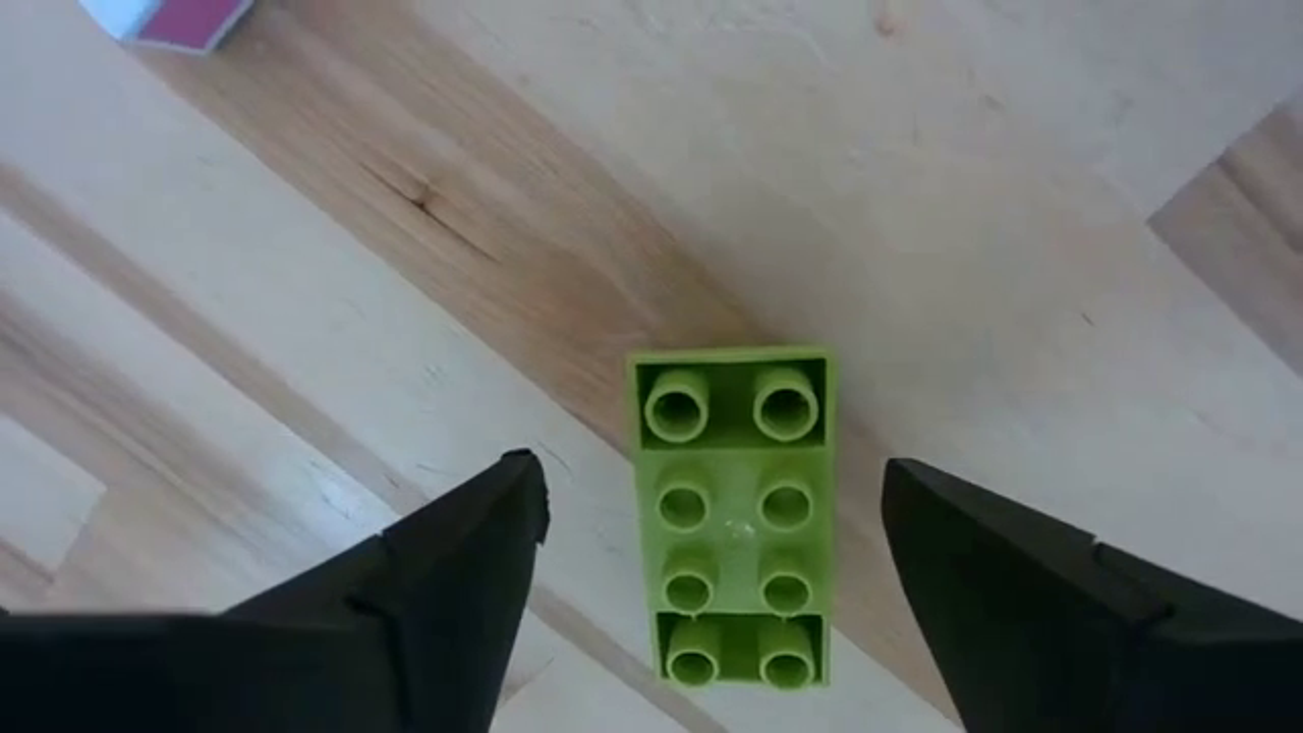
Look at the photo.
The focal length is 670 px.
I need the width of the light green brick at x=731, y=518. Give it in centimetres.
Something like 3.2 centimetres.

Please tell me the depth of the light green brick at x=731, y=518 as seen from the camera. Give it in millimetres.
108 millimetres or so.

